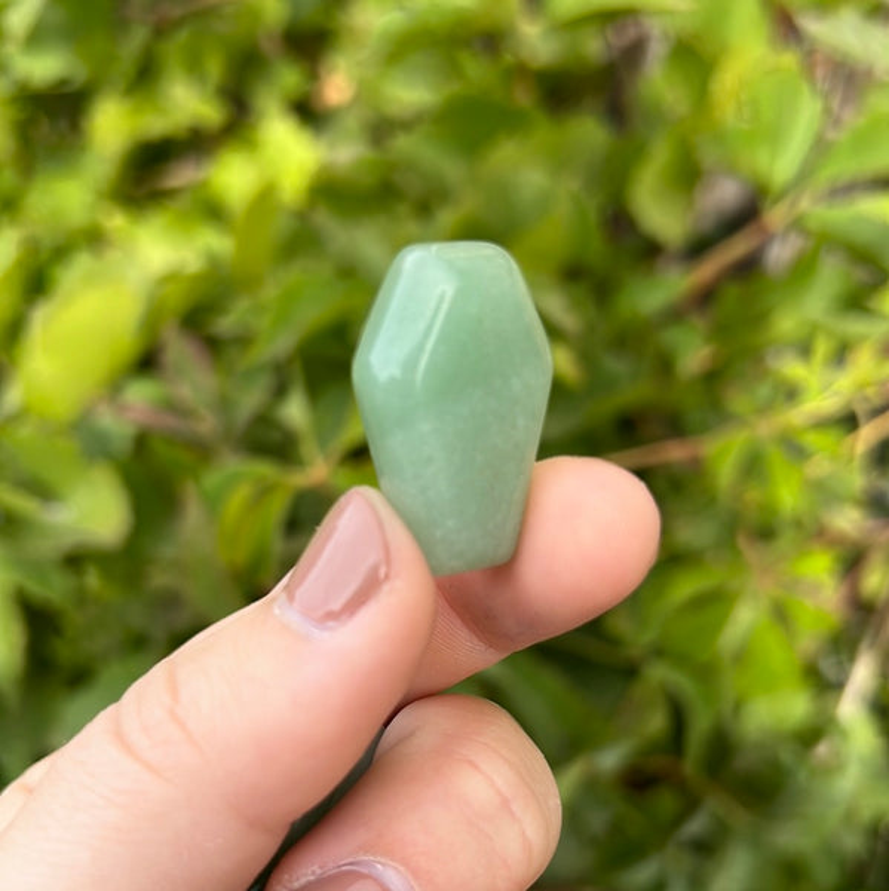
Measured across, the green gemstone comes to 1.7 cm.
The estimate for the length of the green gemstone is 3.0 cm.
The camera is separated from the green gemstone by 14.1 cm.
